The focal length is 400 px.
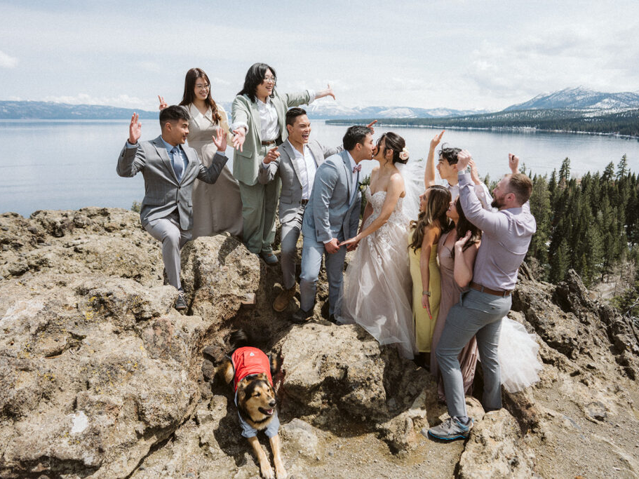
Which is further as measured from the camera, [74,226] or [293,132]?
[74,226]

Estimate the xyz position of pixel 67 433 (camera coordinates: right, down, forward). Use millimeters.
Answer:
(-2387, 1844, 3928)

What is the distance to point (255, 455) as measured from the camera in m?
4.71

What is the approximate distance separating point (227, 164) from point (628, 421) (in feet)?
24.7

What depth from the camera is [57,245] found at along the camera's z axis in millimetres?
7129

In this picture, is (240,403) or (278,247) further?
(278,247)

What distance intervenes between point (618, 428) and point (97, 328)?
23.6 ft

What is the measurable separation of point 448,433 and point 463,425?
0.68ft

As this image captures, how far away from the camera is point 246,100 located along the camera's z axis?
247 inches

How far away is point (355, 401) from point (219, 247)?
9.99 feet

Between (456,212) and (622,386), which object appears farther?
(622,386)

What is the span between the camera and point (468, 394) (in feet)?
18.0

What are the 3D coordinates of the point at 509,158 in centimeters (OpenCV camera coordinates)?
(240, -102, 501)

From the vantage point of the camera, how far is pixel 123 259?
24.0 feet

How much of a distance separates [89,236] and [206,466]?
5.08 m

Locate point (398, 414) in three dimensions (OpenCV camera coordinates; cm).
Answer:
(101, 224, 512)

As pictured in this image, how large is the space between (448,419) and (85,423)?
404 centimetres

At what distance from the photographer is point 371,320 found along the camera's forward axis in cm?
575

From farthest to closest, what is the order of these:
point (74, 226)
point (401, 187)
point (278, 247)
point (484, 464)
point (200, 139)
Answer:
point (74, 226) → point (278, 247) → point (200, 139) → point (401, 187) → point (484, 464)

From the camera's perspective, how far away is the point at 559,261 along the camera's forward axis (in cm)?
5967

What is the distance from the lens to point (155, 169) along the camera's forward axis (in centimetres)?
575

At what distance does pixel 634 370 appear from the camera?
719 centimetres

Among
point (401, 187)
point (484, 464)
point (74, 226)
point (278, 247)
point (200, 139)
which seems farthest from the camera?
point (74, 226)
